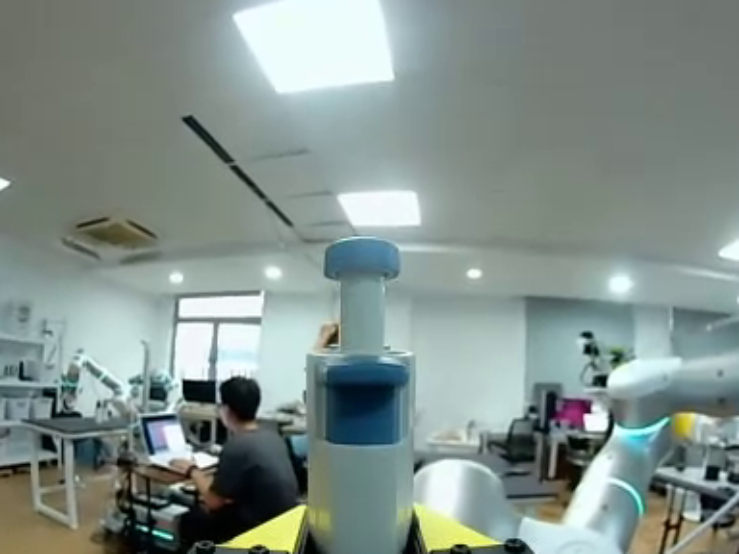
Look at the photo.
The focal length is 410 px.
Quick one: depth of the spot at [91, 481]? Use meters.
~3.03 metres

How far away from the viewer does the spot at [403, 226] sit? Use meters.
~3.67 metres

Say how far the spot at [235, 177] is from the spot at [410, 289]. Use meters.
~3.12 metres

